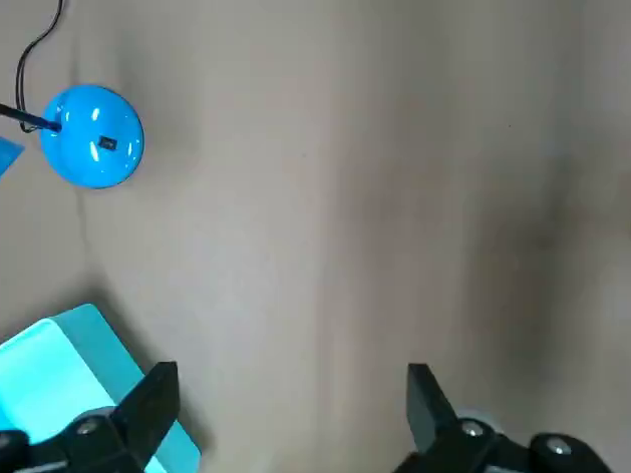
Prompt: I'd like to know the distance between point x=471, y=70 and point x=344, y=235.
[A] 29.7 cm
[B] 118.3 cm
[C] 47.1 cm
[D] 74.7 cm
Response: A

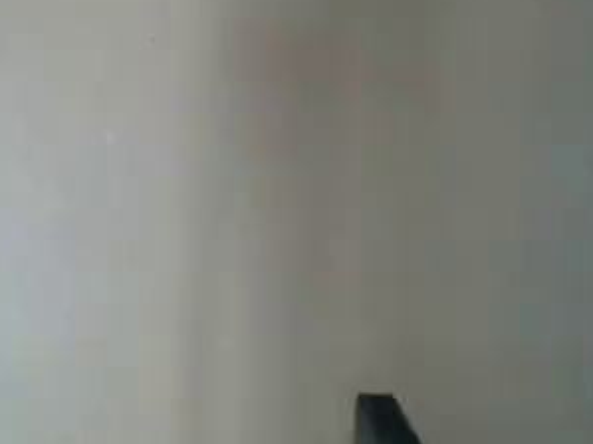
Prompt: I'd like to know the distance between point x=588, y=353 and point x=449, y=258.
[A] 24.7 cm
[B] 14.1 cm
[C] 8.1 cm
[D] 43.2 cm
Response: B

